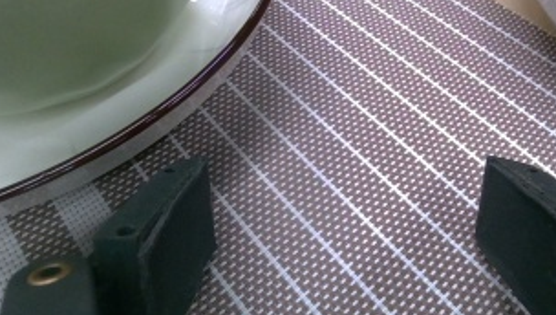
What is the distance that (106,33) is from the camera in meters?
0.10

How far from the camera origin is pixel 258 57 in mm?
137

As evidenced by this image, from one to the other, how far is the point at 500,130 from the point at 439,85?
0.079ft

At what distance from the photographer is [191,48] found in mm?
142

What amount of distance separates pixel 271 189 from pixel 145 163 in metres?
0.04

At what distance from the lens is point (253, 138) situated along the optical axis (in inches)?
4.76

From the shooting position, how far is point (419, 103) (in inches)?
4.88

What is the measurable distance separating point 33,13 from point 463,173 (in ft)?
0.37

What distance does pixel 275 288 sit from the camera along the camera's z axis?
98 millimetres

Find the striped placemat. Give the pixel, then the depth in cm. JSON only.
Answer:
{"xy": [359, 130], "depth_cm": 12.0}

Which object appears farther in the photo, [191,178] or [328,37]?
[328,37]

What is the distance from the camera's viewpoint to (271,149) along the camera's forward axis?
0.12 m

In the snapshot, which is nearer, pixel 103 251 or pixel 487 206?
pixel 103 251

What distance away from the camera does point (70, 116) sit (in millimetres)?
129

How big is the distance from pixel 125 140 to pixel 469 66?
0.11 m

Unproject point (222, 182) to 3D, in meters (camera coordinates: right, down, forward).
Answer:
(-0.016, 0.007, 0.114)

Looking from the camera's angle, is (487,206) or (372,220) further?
(372,220)

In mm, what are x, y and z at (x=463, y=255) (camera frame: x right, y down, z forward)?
(48, 25, 99)
